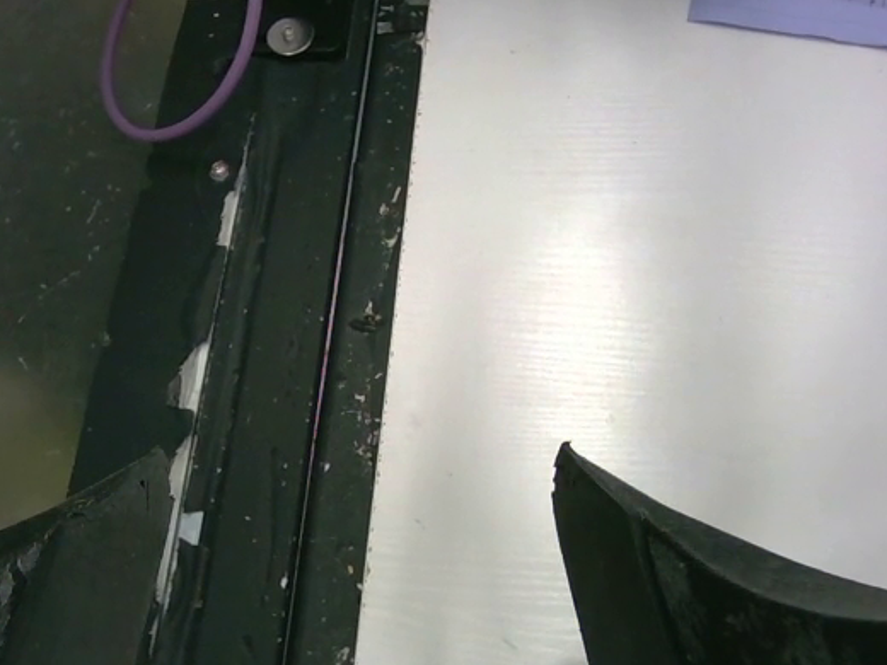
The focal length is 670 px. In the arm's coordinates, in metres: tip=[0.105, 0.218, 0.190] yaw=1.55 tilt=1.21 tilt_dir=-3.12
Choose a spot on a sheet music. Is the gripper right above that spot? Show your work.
Sheet music: at (853, 7)
Where the gripper would land: (411, 551)
Error right in the image ≈ 0.263 m
Error up in the image ≈ 0.302 m
Image right, in the arm's axes = (cos(yaw), sin(yaw)) = (cos(1.55), sin(1.55)) = (0.021, 1.000)
Image up, in the arm's axes = (-sin(yaw), cos(yaw)) = (-1.000, 0.021)
Move = error right × image right + error up × image up = 0.263 × (0.021, 1.000) + 0.302 × (-1.000, 0.021) = (-0.296, 0.269) m
Goal = tip + move = (0.105, 0.218) + (-0.296, 0.269) = (-0.191, 0.487) m
Distance to move = √((-0.296)² + 0.269²) = 0.400 m
Lined up (within 0.02 m)? 0.400 ≥ 0.02, so no
